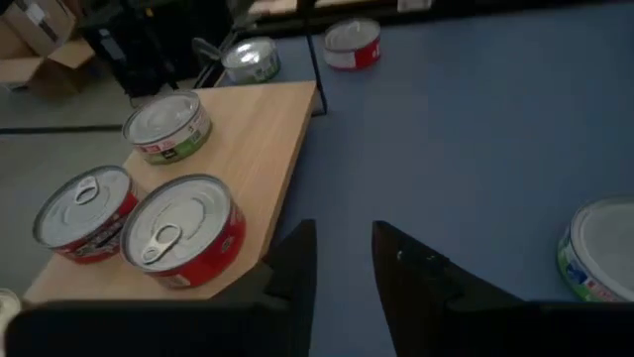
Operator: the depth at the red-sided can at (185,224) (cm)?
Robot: Approximately 23.7 cm
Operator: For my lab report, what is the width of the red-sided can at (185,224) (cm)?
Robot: Approximately 7.9 cm
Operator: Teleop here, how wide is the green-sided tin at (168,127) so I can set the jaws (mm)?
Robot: Approximately 75 mm
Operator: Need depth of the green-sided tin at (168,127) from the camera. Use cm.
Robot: Approximately 31.9 cm
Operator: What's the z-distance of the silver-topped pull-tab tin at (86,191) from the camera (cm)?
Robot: Approximately 28.6 cm
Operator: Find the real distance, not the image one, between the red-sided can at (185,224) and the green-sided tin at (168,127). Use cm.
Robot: Approximately 12.9 cm
